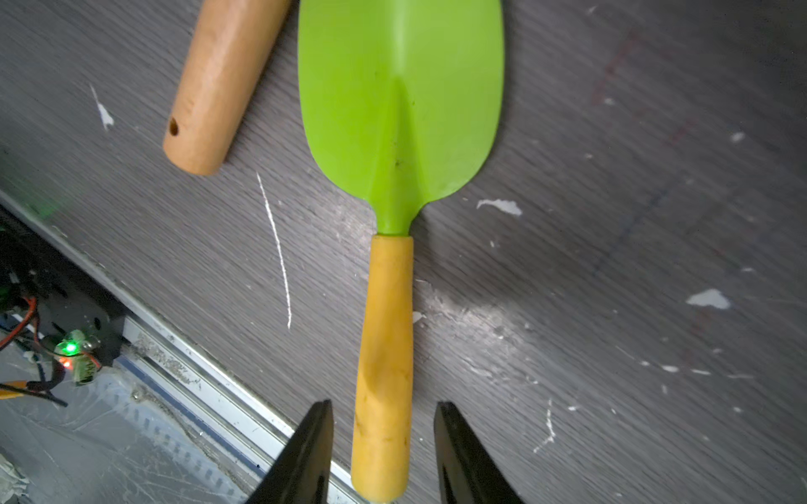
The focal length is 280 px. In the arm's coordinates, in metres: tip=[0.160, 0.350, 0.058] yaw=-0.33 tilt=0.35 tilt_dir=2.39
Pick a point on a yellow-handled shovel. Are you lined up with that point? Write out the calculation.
Yellow-handled shovel: at (384, 349)
Spot straight below the gripper: (402, 385)
Gap right in the picture ≈ -0.007 m
Gap up in the picture ≈ 0.012 m
Picture right, in the arm's axes = (cos(yaw), sin(yaw)) = (cos(-0.33), sin(-0.33)) = (0.946, -0.324)
Picture up, in the arm's axes = (-sin(yaw), cos(yaw)) = (0.324, 0.946)
Move = gap right · picture right + gap up · picture up = -0.007 · (0.946, -0.324) + 0.012 · (0.324, 0.946) = (-0.003, 0.014) m
Goal = tip + move = (0.160, 0.350) + (-0.003, 0.014) = (0.157, 0.364) m
Length of the move = √((-0.003)² + 0.014²) = 0.014 m
Lined up (within 0.02 m)? 0.014 < 0.02, so yes
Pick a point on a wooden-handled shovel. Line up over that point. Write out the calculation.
Wooden-handled shovel: at (219, 87)
Spot straight below the gripper: (402, 385)
Gap right in the picture ≈ -0.074 m
Gap up in the picture ≈ 0.098 m
Picture right, in the arm's axes = (cos(yaw), sin(yaw)) = (cos(-0.33), sin(-0.33)) = (0.946, -0.324)
Picture up, in the arm's axes = (-sin(yaw), cos(yaw)) = (0.324, 0.946)
Move = gap right · picture right + gap up · picture up = -0.074 · (0.946, -0.324) + 0.098 · (0.324, 0.946) = (-0.038, 0.117) m
Goal = tip + move = (0.160, 0.350) + (-0.038, 0.117) = (0.122, 0.467) m
Length of the move = √((-0.038)² + 0.117²) = 0.123 m
Lined up before moving (within 0.02 m)? 0.123 ≥ 0.02, so no
